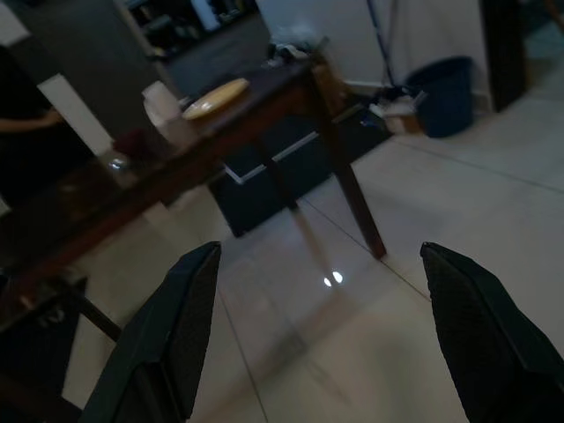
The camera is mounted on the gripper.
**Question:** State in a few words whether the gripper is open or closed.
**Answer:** Open, with its fingers apart.

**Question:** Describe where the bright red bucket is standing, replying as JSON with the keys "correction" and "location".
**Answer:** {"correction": "The bucket is blue, not bright red.", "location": "on the floor near the wall, in the upper right of the photo"}

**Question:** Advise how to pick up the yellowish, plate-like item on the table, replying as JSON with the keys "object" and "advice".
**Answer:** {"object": "yellowish plate-like item", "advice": "Grip it by the rim and keep it level while lifting, in case something is on it."}

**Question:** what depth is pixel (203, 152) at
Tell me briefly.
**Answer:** The distance from the camera to pixel (203, 152) is 78.7 centimeters.

